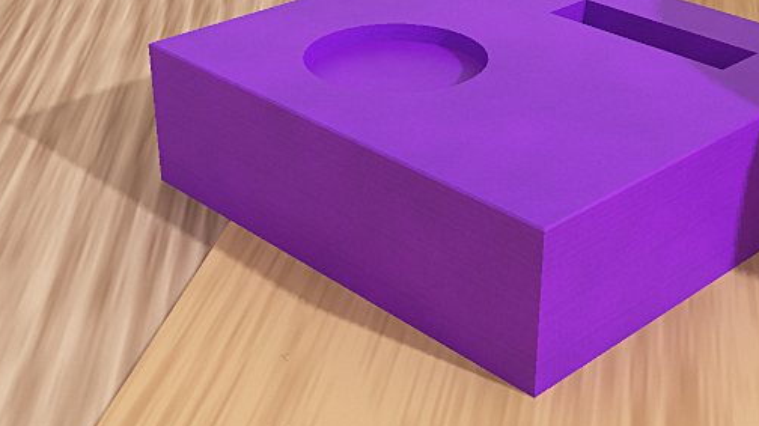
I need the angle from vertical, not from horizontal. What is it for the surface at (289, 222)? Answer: ~0 deg
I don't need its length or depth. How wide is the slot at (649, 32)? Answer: ~1.6 cm
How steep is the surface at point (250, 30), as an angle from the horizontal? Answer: ~0 deg
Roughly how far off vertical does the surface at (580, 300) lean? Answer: ~0 deg
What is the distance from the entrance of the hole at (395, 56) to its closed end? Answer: ~0.5 cm
